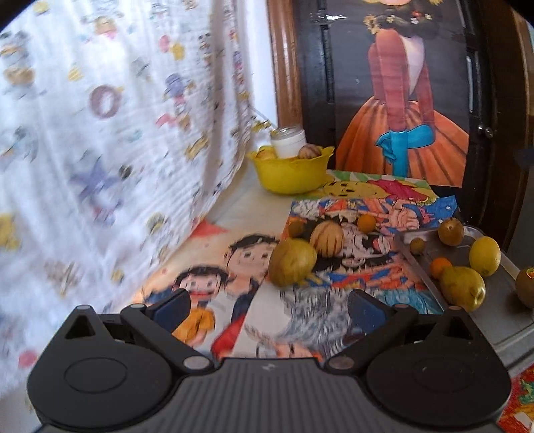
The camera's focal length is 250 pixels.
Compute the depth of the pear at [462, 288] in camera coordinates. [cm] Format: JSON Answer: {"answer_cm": 20.5}
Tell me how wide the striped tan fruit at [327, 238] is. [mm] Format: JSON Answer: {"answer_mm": 48}
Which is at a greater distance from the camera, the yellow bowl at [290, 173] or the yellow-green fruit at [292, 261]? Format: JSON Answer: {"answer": "yellow bowl"}
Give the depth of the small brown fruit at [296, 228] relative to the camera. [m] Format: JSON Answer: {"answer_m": 0.413}
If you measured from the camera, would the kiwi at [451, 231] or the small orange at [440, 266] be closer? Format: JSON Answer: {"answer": "small orange"}
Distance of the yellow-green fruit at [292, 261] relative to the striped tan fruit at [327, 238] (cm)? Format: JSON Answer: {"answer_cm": 7.9}
